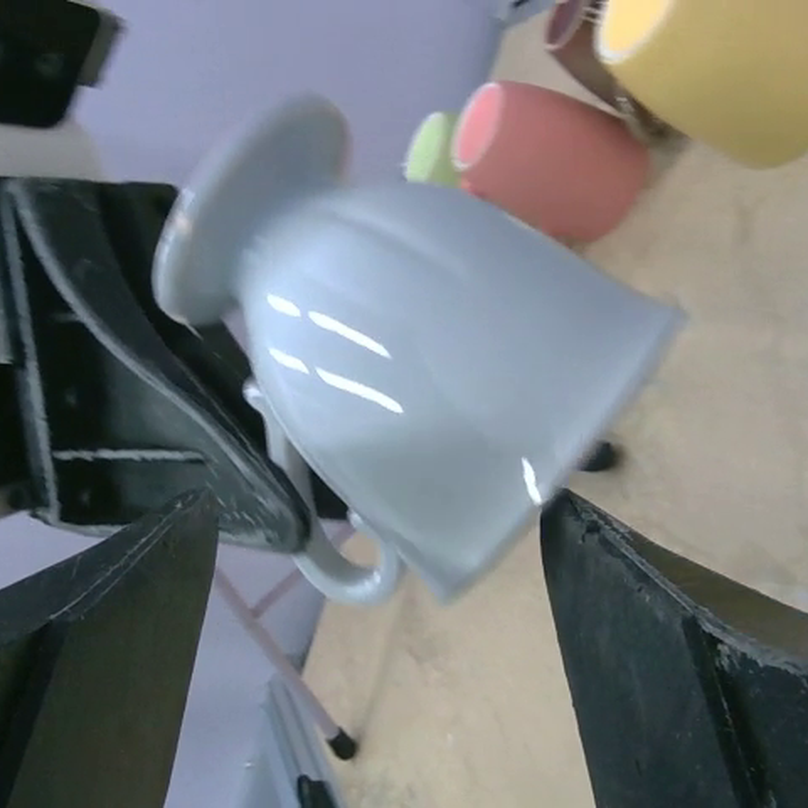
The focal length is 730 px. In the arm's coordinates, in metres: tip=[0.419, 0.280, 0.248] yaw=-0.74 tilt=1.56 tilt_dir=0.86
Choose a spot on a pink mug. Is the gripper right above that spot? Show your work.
Pink mug: at (547, 155)
Going straight down, the gripper lands at: (397, 550)
Offset right in the image ≈ -0.040 m (measured in the arm's xy plane; from this camera angle, the point appears right of the landing spot)
Offset up in the image ≈ 0.327 m
Image right, in the arm's axes = (cos(yaw), sin(yaw)) = (cos(-0.74), sin(-0.74)) = (0.738, -0.674)
Image up, in the arm's axes = (-sin(yaw), cos(yaw)) = (0.674, 0.738)
Move = offset right · image right + offset up · image up = -0.040 · (0.738, -0.674) + 0.327 · (0.674, 0.738) = (0.191, 0.268) m
Goal = tip + move = (0.419, 0.280) + (0.191, 0.268) = (0.610, 0.548) m
Distance to move = √(0.191² + 0.268²) = 0.329 m
Lined up (within 0.02 m)? 0.329 ≥ 0.02, so no
